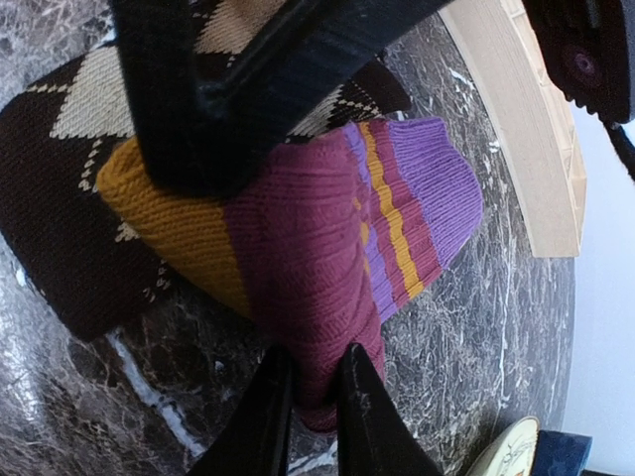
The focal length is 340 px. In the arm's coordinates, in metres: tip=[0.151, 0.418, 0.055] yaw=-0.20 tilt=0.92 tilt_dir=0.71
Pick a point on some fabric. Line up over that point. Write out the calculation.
Fabric: at (89, 263)
Spot straight below the gripper: (312, 360)
Offset right in the picture ≈ -0.050 m
Offset up in the picture ≈ 0.024 m
Picture right, in the arm's axes = (cos(yaw), sin(yaw)) = (cos(-0.20), sin(-0.20)) = (0.980, -0.199)
Picture up, in the arm's axes = (-sin(yaw), cos(yaw)) = (0.199, 0.980)
Move = offset right · picture right + offset up · picture up = -0.050 · (0.980, -0.199) + 0.024 · (0.199, 0.980) = (-0.044, 0.033) m
Goal = tip + move = (0.151, 0.418) + (-0.044, 0.033) = (0.107, 0.451) m
Length of the move = √((-0.044)² + 0.033²) = 0.055 m
Lined up before moving (within 0.02 m)? 0.055 ≥ 0.02, so no
